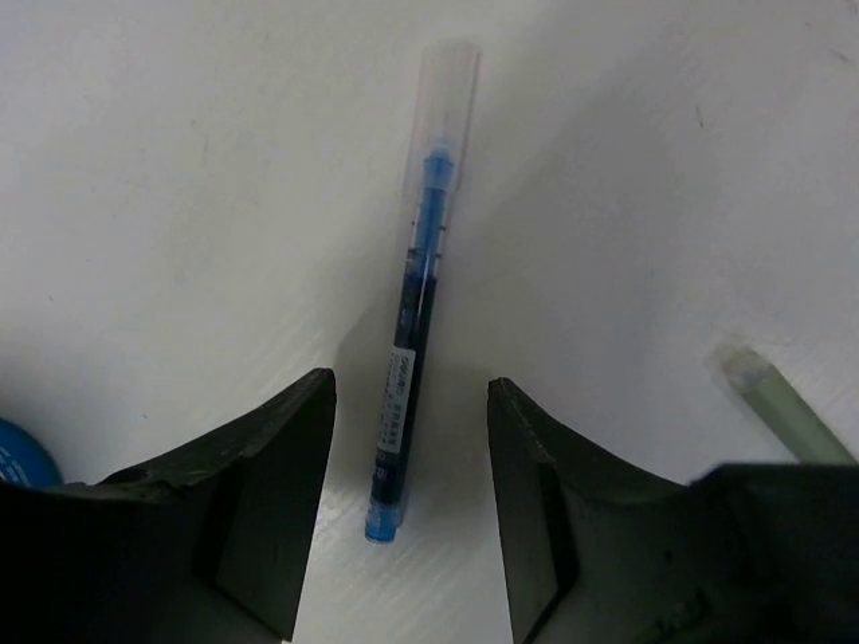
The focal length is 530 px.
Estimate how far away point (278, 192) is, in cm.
15.5
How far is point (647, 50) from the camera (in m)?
0.142
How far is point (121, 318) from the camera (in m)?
0.163
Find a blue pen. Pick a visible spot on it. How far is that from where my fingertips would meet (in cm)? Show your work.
Where the fingertips would meet: pixel (408, 385), depth ~ 14.9 cm
Blue pen: pixel (448, 67), depth ~ 14.8 cm
Forward = object depth - fingertip depth = 14.8 - 14.9 = -0.1 cm
Right of the fingertips ~ 1.1 cm
Down from the fingertips ~ -9.0 cm
Straight-line distance = sqrt(forward**2 + right**2 + down**2) = sqrt((-0.1)**2 + 1.1**2 + (-9.0)**2) = 9.1 cm
